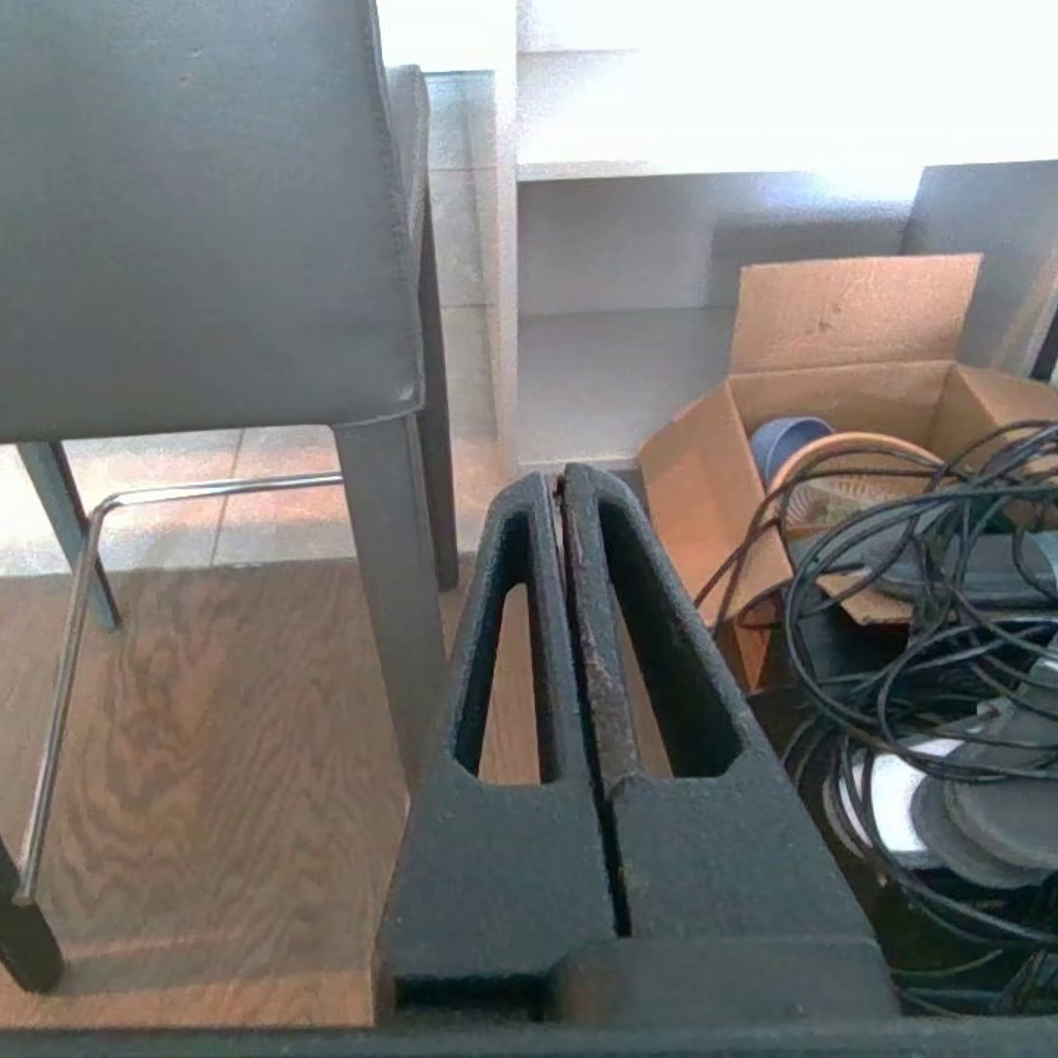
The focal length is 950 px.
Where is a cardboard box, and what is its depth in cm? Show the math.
Location: (847, 325)
Edges: (641, 468), (964, 311)
Apparent size = sqrt((964 - 641)**2 + (468 - 311)**2) = 359 px
Actual size ~ 35.5 cm
Distance = focal length * actual size / apparent size = 950 * 35.5 / 359 = 93.9 cm
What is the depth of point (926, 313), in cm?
94.5
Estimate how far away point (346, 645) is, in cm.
103.8
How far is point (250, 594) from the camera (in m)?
1.10
